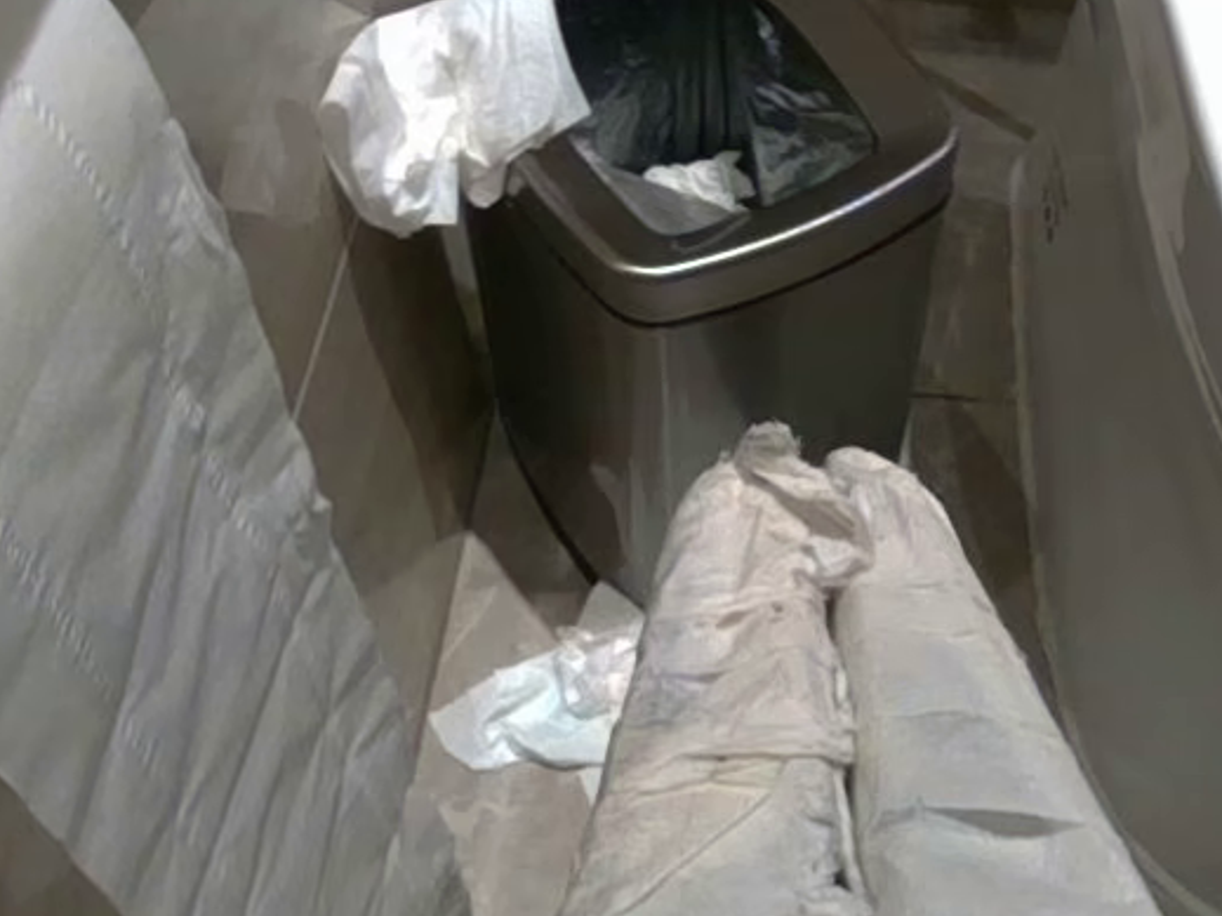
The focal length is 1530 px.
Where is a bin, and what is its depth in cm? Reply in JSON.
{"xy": [688, 321], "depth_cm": 64.6}
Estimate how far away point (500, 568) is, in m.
0.930
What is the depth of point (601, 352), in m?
0.692
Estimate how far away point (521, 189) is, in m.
0.662
